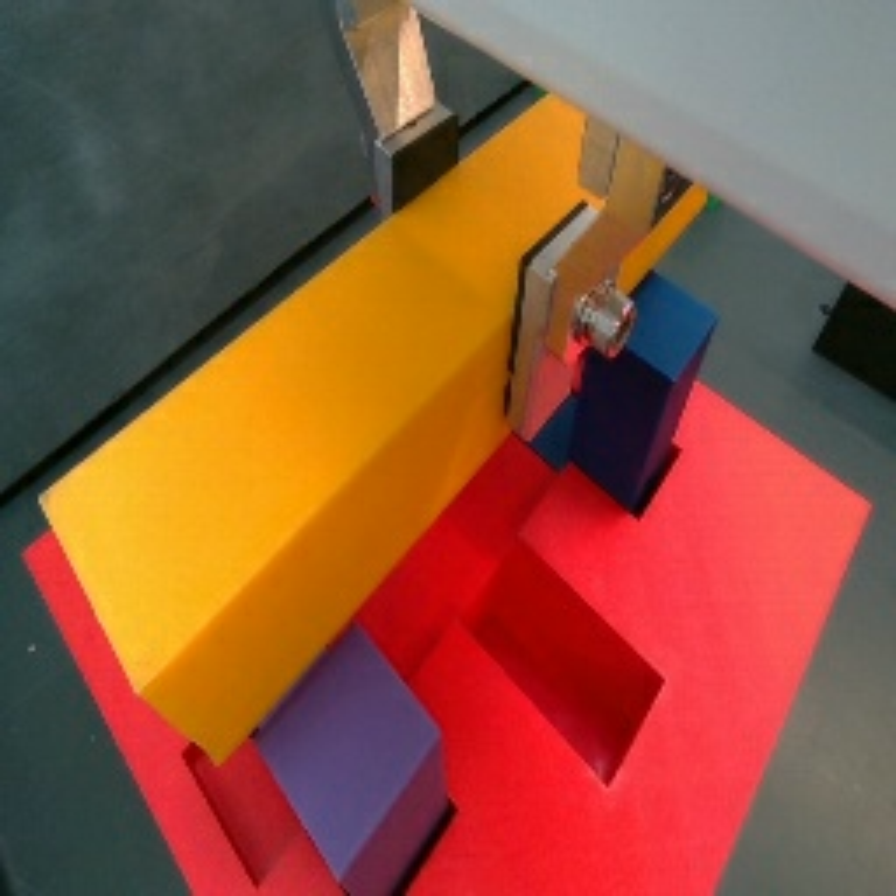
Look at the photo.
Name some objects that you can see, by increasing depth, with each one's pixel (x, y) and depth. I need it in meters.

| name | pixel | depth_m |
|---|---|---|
| purple block | [355, 754] | 0.119 |
| blue block | [628, 414] | 0.184 |
| red board with slots | [610, 691] | 0.207 |
| blue block | [551, 442] | 0.237 |
| black plastic part | [859, 334] | 0.294 |

